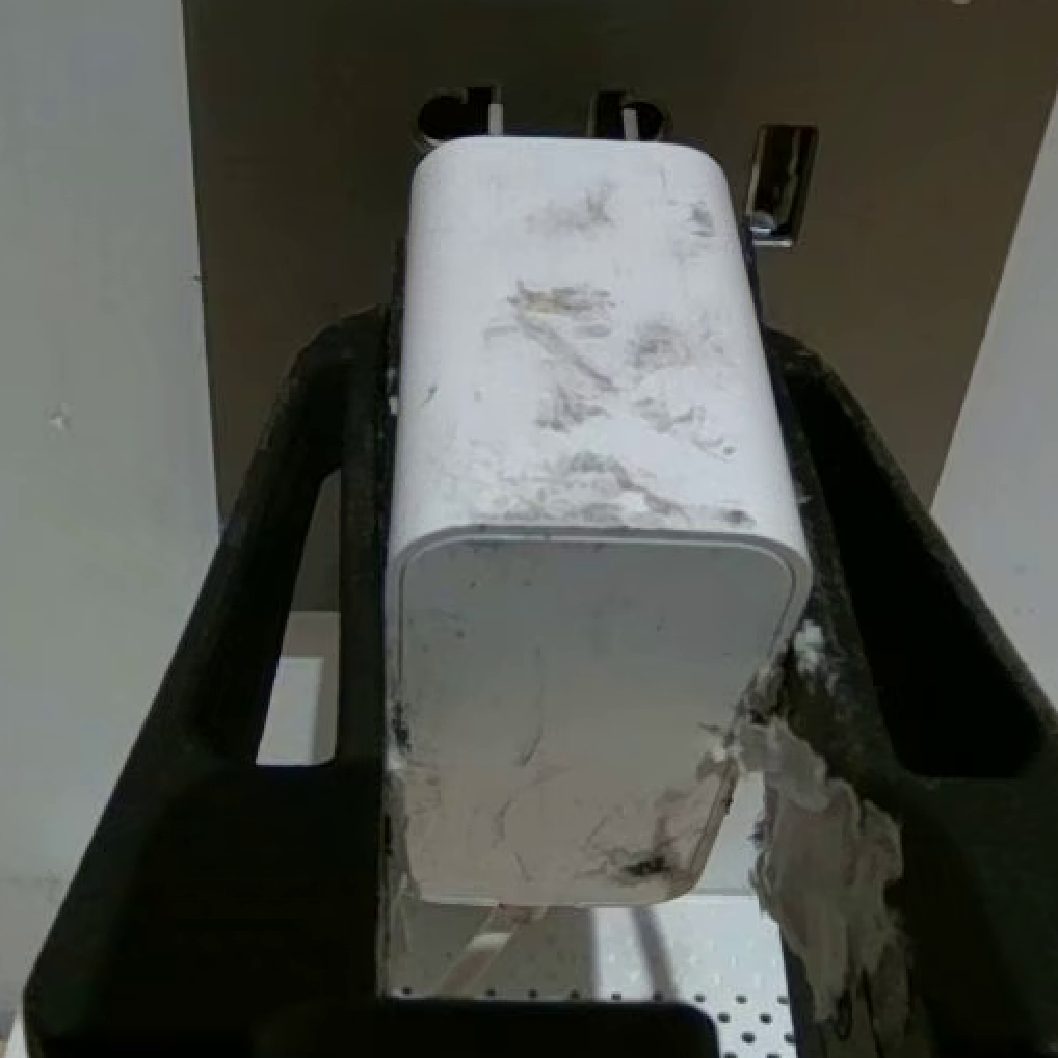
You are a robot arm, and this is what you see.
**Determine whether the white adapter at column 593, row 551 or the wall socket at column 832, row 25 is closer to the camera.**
the white adapter

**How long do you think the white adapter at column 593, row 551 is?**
6.5 cm

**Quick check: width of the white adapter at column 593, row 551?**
2.7 cm

